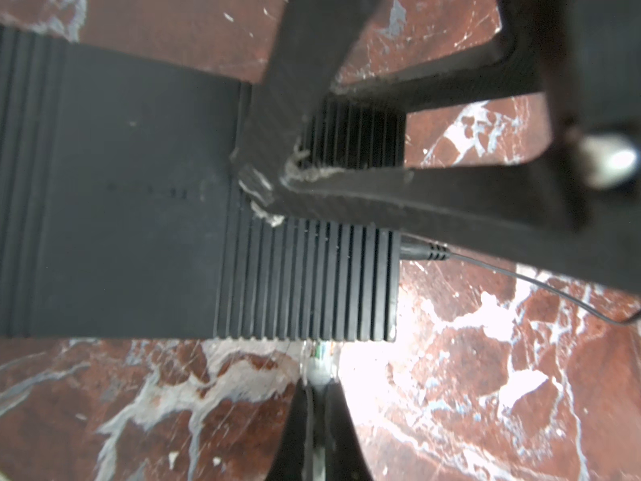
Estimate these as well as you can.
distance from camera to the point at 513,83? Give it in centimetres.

7.3 cm.

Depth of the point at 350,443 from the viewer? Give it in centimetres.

6.5 cm.

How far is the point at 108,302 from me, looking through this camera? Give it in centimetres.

6.2 cm.

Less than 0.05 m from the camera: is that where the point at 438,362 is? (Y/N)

N.

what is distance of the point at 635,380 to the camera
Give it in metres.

0.142 m.

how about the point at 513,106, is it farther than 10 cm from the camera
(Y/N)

Y.

